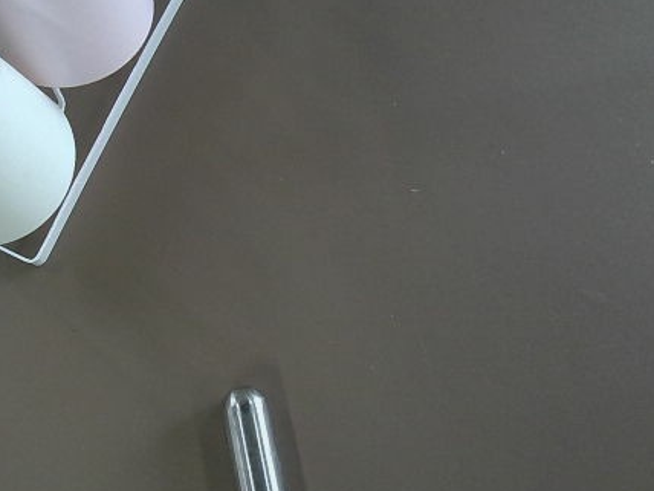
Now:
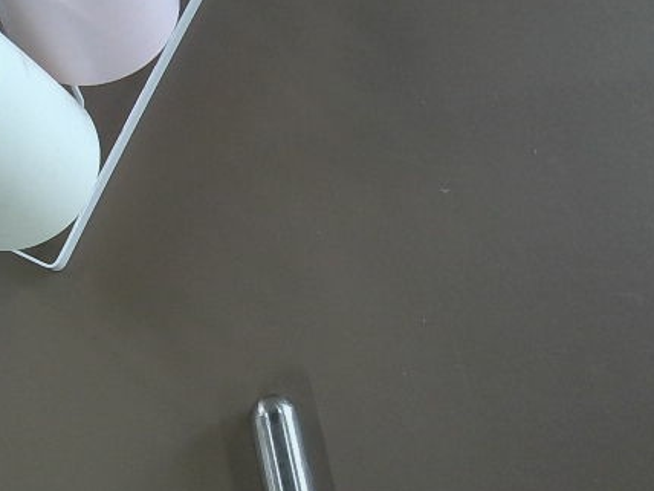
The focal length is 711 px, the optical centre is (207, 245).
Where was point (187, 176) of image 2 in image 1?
[164, 175]
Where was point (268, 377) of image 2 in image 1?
[240, 369]
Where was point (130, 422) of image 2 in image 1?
[107, 413]
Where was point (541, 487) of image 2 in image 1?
[503, 477]
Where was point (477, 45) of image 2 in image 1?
[447, 49]
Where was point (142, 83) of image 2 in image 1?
[122, 83]
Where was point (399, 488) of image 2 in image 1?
[366, 477]
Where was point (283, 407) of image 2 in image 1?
[254, 398]
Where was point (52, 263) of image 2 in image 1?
[33, 259]
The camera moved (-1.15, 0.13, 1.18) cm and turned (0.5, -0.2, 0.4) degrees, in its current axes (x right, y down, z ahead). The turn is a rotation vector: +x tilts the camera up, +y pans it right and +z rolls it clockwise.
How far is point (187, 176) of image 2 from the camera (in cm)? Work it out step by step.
In image 1: (164, 175)
Lens distortion: small
Without the rotation = (164, 175) rotated by (-0.5, 0.2, -0.4) degrees = (166, 182)
Shift in x = 166 - 187 = -21 px
Pixels from centre = 166 - 207 = -41 px
Depth = (focal length * move right - pixels from centre * move ahead) / shift = (711 * (-1.15) - (-41) * 1.18) / (-21) = (-817.65 - (-48.38)) / (-21) = -769.27 / (-21) = 36.6 cm
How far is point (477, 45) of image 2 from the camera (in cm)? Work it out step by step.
In image 1: (447, 49)
Lens distortion: small
Without the rotation = (447, 49) rotated by (-0.5, 0.2, -0.4) degrees = (448, 54)
Shift in x = 448 - 477 = -29 px
Pixels from centre = 448 - 207 = 241 px
Depth = (focal length * move right - pixels from centre * move ahead) / shift = (711 * (-1.15) - 241 * 1.18) / (-29) = (-817.65 - 284.38) / (-29) = -1102.03 / (-29) = 38.0 cm
